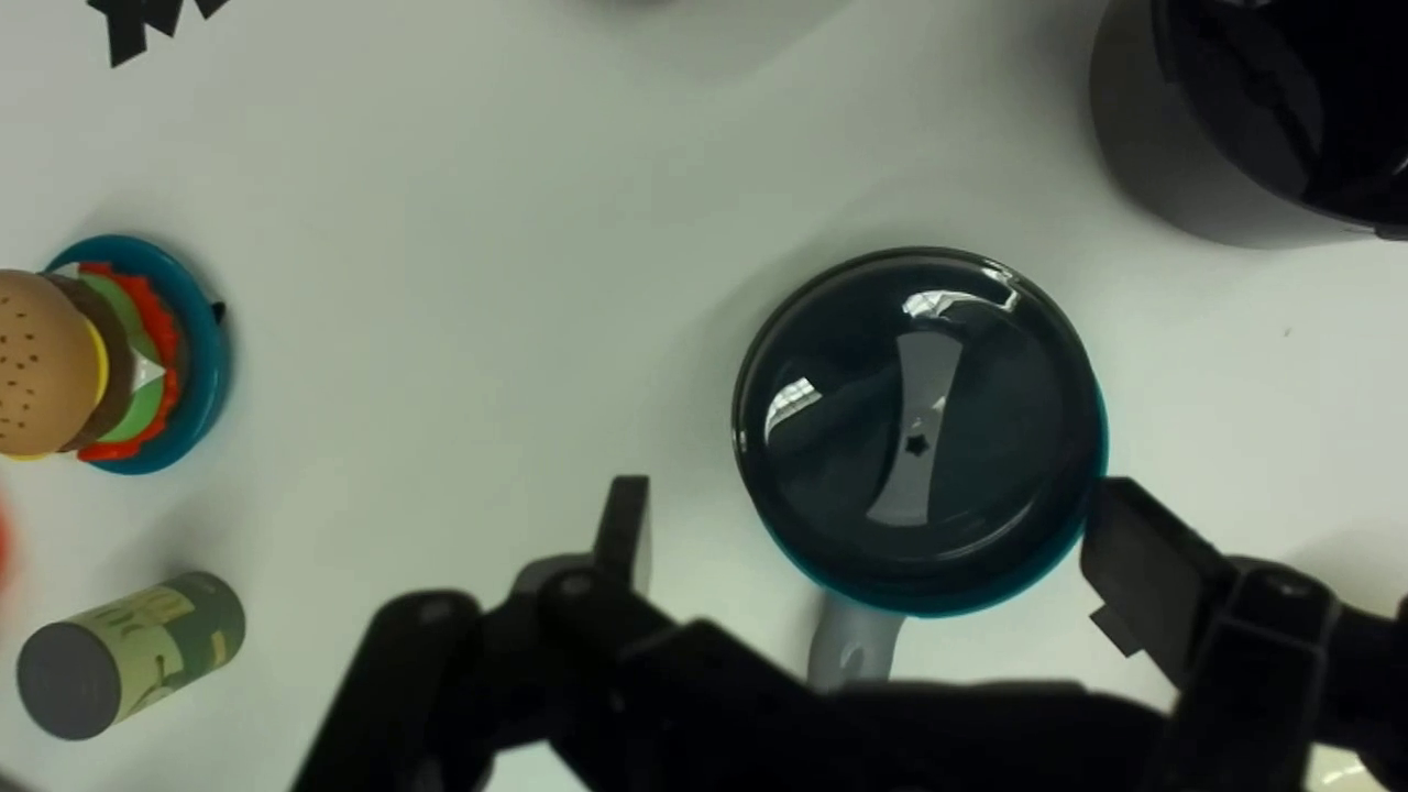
The dark lid at column 921, row 425 has a width of 112 mm.
From where the picture was taken, the toy burger is about 295 mm away.
